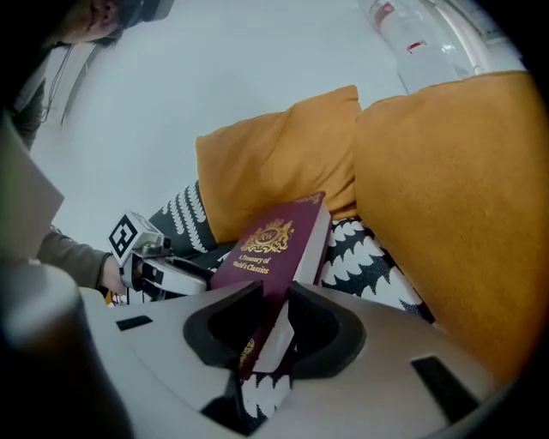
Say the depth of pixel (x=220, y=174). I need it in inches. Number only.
13.1

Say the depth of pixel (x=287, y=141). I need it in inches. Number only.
10.3

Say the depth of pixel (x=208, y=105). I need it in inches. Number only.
15.9

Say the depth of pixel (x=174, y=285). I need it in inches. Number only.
5.3

